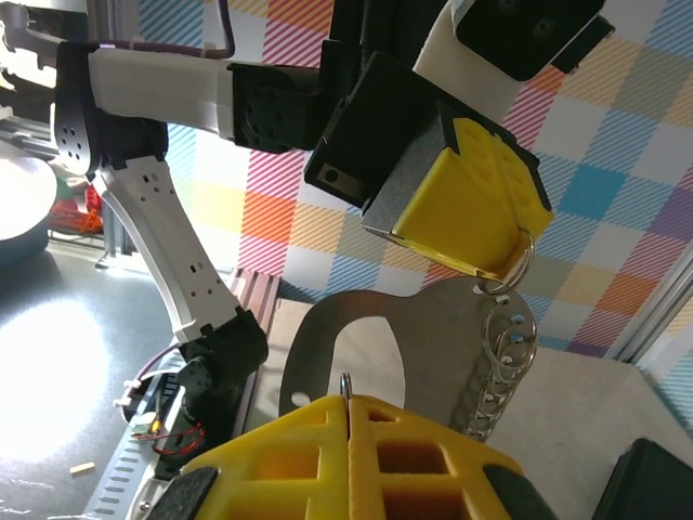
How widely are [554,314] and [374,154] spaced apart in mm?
796

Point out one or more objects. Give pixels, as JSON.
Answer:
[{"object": "flat silver-grey metal keyring", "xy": [433, 326]}]

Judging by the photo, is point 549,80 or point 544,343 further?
point 544,343

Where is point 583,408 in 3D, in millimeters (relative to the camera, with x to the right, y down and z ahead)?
(398, 243, 695)

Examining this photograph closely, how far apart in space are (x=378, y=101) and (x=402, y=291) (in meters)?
0.67

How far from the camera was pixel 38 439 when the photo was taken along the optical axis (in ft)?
1.51

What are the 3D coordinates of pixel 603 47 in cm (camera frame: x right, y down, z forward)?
(37.2, -30.4, 59.7)

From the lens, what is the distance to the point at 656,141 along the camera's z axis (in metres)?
0.67

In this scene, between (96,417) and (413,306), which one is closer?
(413,306)

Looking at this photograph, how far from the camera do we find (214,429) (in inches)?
19.77

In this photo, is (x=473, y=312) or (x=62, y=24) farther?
(x=62, y=24)

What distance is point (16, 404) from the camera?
0.49 m

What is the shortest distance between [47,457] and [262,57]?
1.857ft

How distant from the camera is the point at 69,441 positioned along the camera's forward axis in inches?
18.35

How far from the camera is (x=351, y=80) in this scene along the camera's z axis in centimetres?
26.7

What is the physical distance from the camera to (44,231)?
68.9 centimetres

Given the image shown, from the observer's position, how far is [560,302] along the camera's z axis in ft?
2.74
